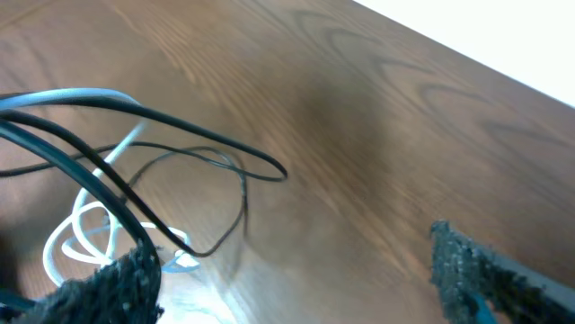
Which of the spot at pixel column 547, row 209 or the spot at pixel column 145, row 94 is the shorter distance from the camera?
the spot at pixel column 547, row 209
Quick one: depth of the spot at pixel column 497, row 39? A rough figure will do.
43 cm
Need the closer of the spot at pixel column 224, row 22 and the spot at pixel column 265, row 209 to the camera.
the spot at pixel column 265, row 209
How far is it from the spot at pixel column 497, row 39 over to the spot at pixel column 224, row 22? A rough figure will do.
48 cm
